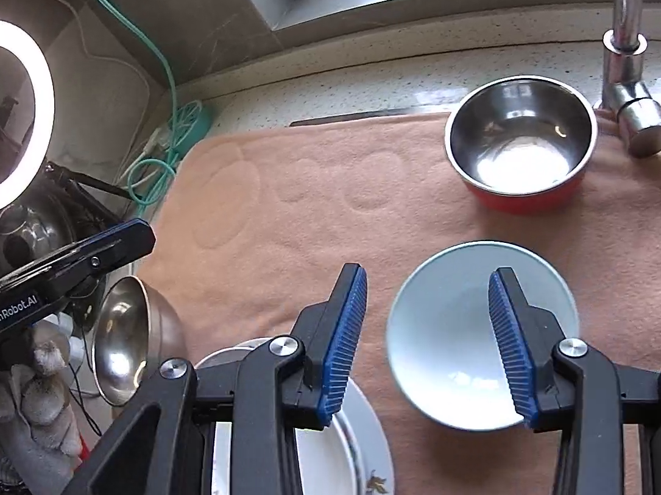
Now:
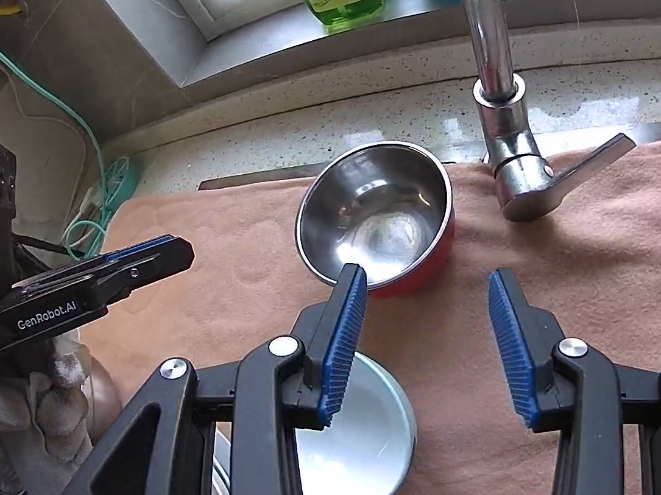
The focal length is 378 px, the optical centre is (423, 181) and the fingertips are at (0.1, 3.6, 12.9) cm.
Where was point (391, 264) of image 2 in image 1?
[530, 184]
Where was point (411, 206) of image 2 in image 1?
[548, 136]
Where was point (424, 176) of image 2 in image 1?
[562, 109]
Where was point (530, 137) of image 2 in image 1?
[644, 87]
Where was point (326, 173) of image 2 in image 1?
[472, 98]
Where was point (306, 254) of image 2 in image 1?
[457, 163]
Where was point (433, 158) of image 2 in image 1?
[574, 92]
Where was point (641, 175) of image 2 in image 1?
out of view
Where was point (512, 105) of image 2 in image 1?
[635, 56]
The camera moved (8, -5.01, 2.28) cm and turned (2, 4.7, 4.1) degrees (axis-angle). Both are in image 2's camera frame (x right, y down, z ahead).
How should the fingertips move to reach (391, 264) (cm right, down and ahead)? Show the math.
In image 1: (530, 184)
Lens distortion: small
With the camera's turn undone = (530, 184) rotated by (-2, -4.7, -4.1) degrees = (498, 191)
Disparity in x = 498 - 391 = 107 px
Pixels from centre = 498 - 423 = 75 px
Depth = (focal length * move right - pixels from centre * move ahead) / disparity = (378 * 8 - 75 * 2.28) / 107 = (3024 - 171) / 107 = 2853 / 107 = 26.7 cm
Right of the camera ≈ -2.3 cm
Down from the camera ≈ 6.0 cm
Offset = (right, down, depth) - fingertips = (-2.3, 6.0, 26.7) - (0.1, 3.6, 12.9) = (-2.4, 2.4, 13.8) cm
Would closing now pinch that exact spot? no
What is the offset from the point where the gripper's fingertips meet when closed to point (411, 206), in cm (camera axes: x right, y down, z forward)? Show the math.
In image 1: (548, 136)
Lens distortion: small
With the camera's turn undone = (548, 136) rotated by (-2, -4.7, -4.1) degrees = (511, 143)
Disparity in x = 511 - 411 = 100 px
Pixels from centre = 511 - 423 = 88 px
Depth = (focal length * move right - pixels from centre * move ahead) / disparity = (378 * 8 - 88 * 2.28) / 100 = (3024 - 200.64) / 100 = 2823.36 / 100 = 28.2 cm
Right of the camera = (x - centre x) * depth / focal length = (411 - 423) * 28.2 / 378 = -0.9 cm
Down from the camera = (y - centre y) * depth / focal length = (206 - 181) * 28.2 / 378 = 1.9 cm
Offset = (right, down, depth) - fingertips = (-0.9, 1.9, 28.2) - (0.1, 3.6, 12.9) = (-1.0, -1.7, 15.3) cm
Would closing now pinch that exact spot? no
